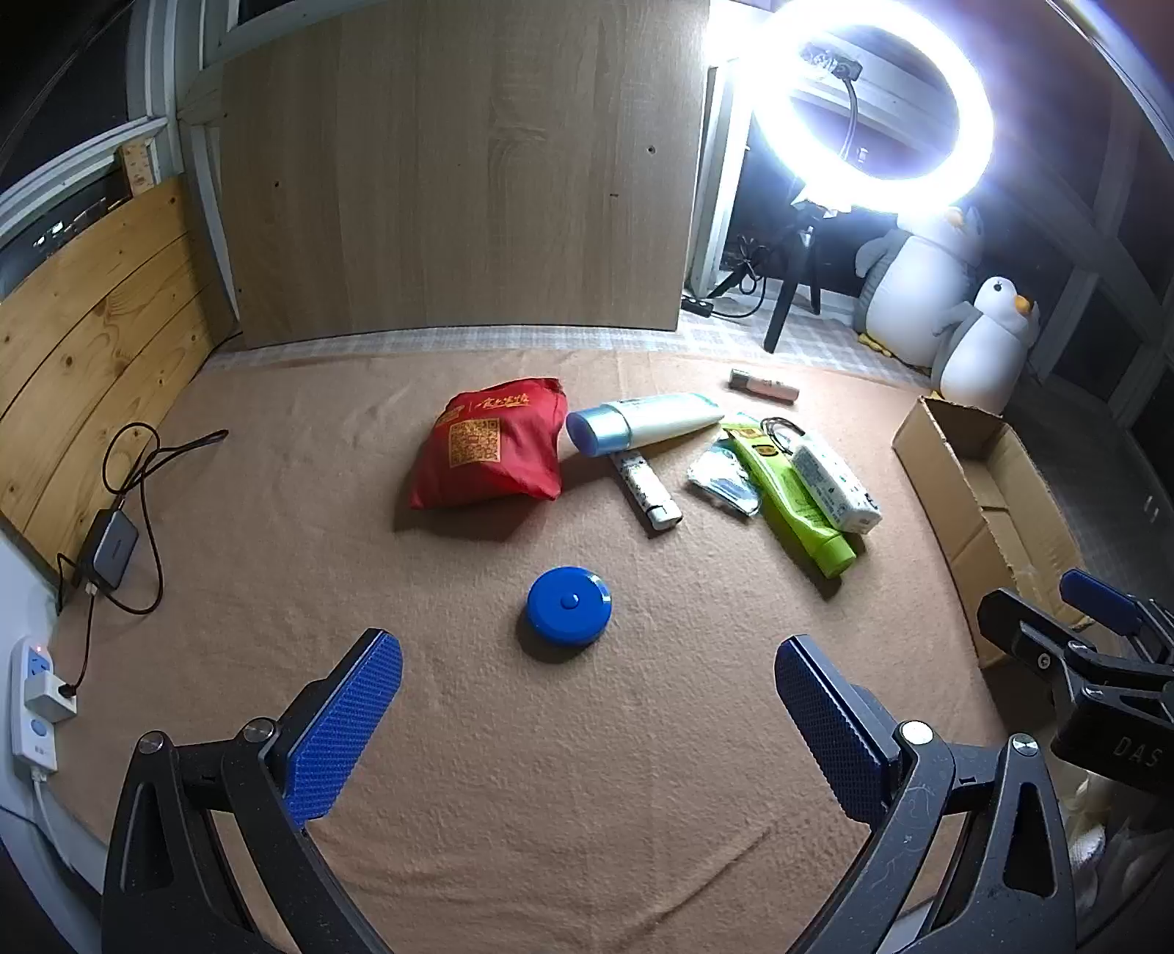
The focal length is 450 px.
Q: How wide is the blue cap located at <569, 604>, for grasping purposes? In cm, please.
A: 5.0 centimeters.
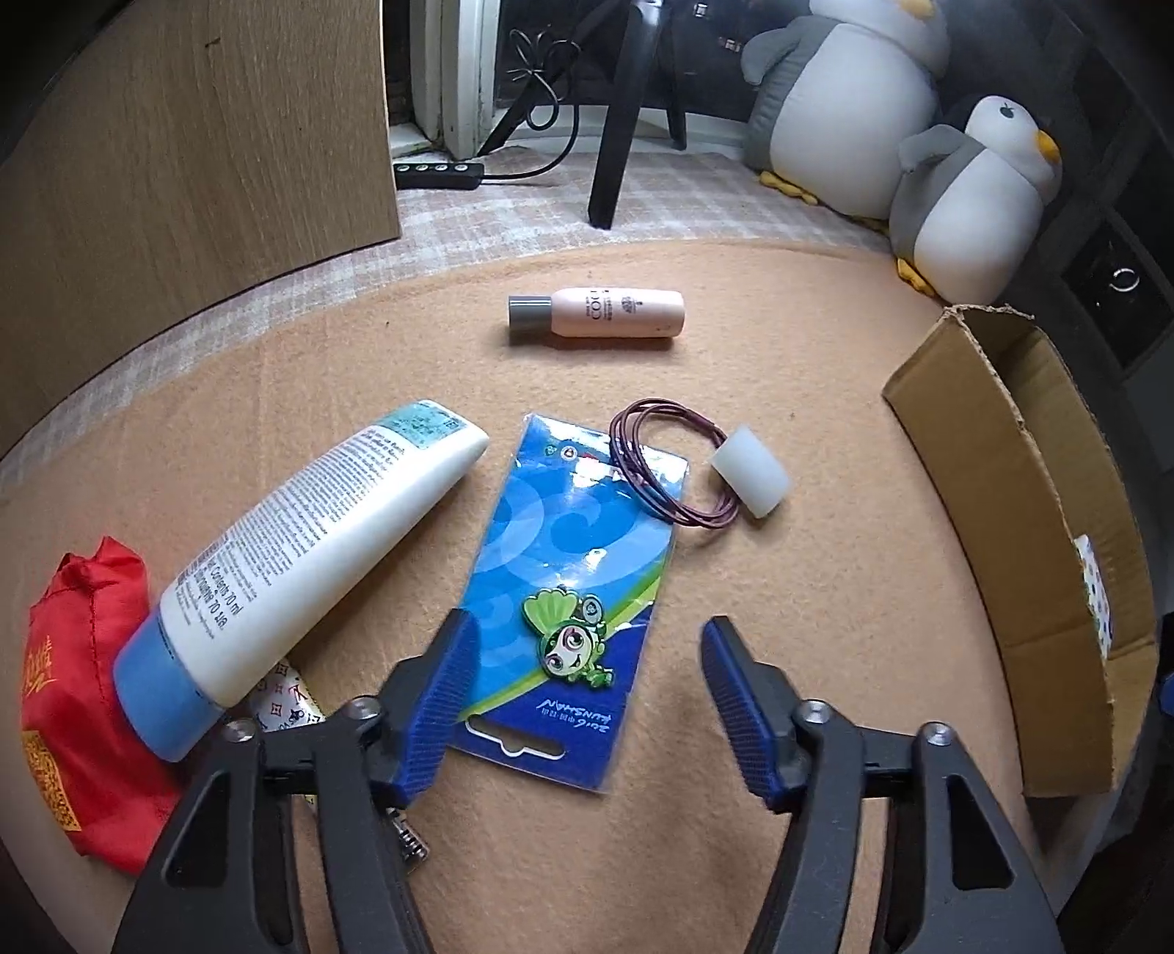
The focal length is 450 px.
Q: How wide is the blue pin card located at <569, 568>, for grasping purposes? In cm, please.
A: 5.4 centimeters.
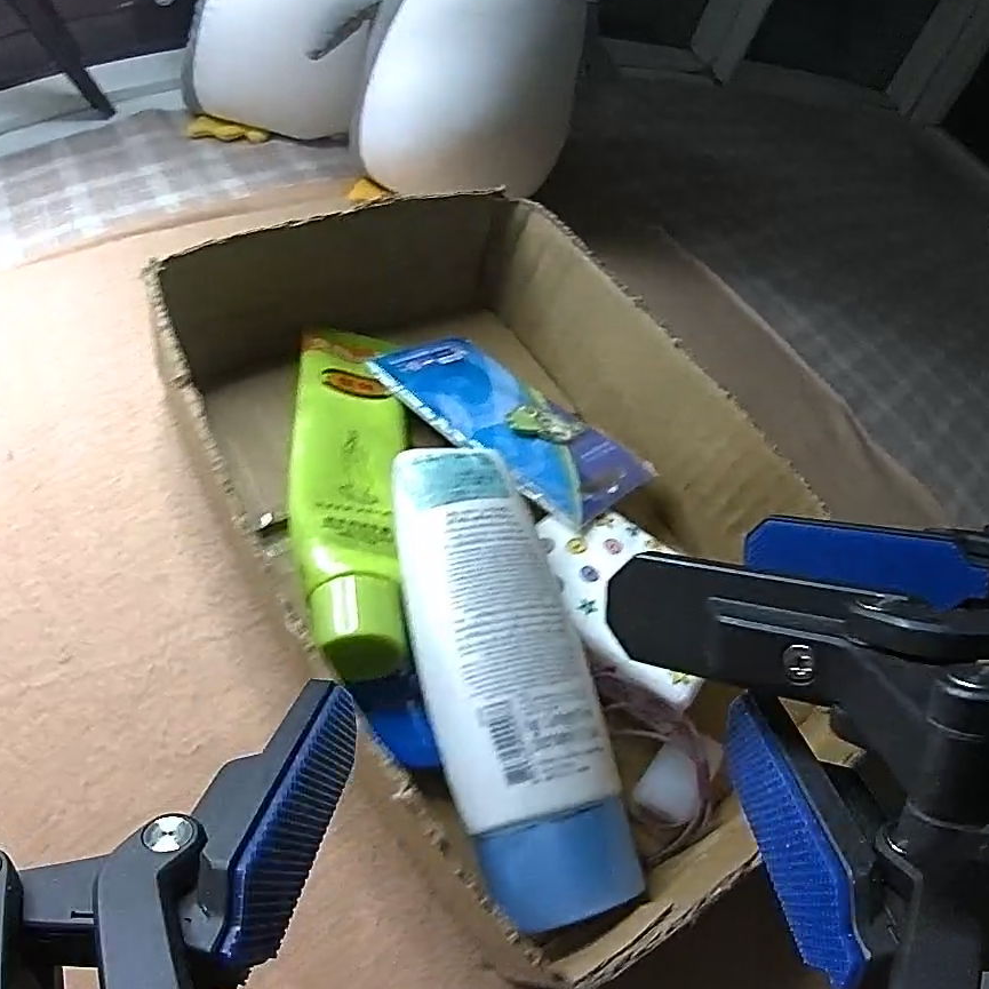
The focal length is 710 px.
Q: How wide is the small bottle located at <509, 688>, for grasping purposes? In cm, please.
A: 4.6 centimeters.
